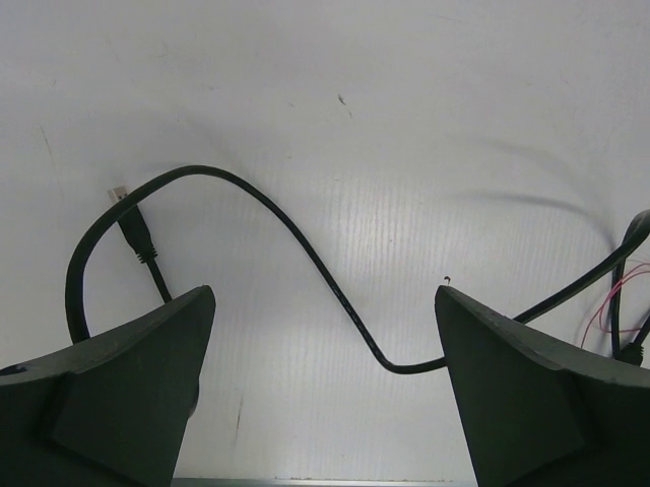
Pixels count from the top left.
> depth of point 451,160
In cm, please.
27.6 cm.
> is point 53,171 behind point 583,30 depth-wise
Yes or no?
No.
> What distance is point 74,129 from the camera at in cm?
24.1 cm.
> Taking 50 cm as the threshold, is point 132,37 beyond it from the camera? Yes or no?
No.
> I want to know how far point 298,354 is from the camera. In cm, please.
27.7 cm.
